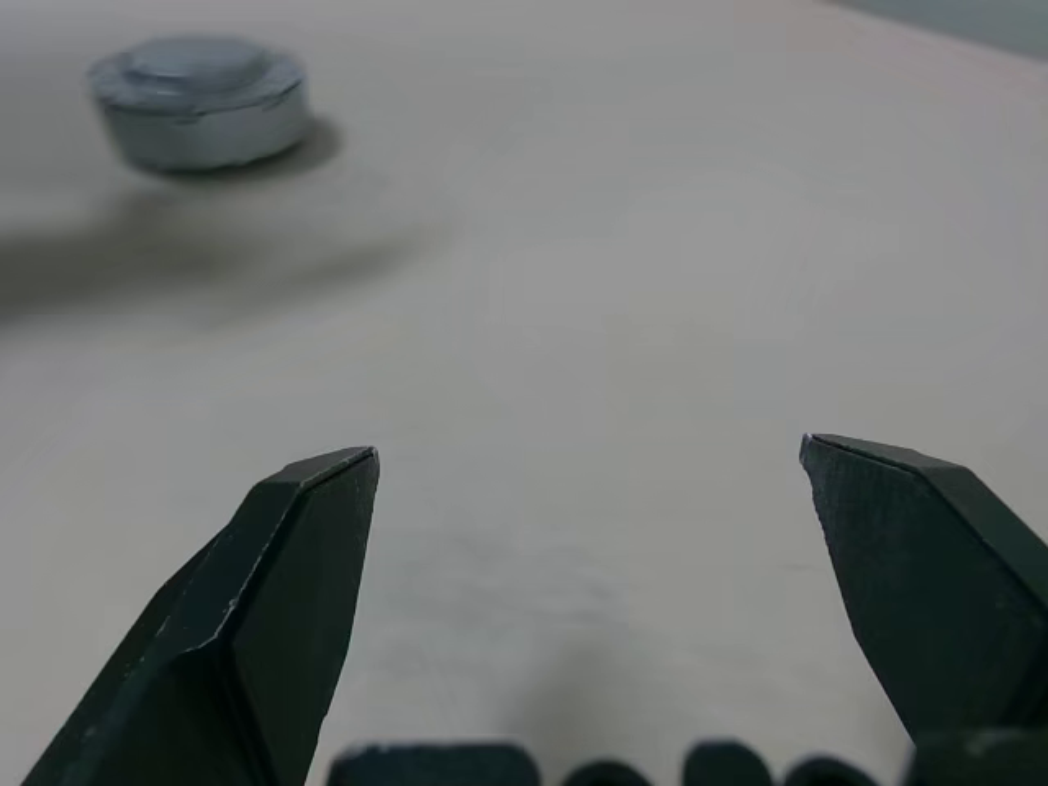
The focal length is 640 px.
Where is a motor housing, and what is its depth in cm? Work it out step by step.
Location: (198, 102)
Edges: (96, 108), (307, 98)
Span in pixels = √((307 − 96)² + (108 − 98)²) = 211 px
Physical span ≈ 8.8 cm
Depth = focal length × physical span / span in pixels = 640 × 8.8 / 211 = 26.7 cm
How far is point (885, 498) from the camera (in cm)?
8.1
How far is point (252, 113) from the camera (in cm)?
27.2
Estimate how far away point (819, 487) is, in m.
0.097
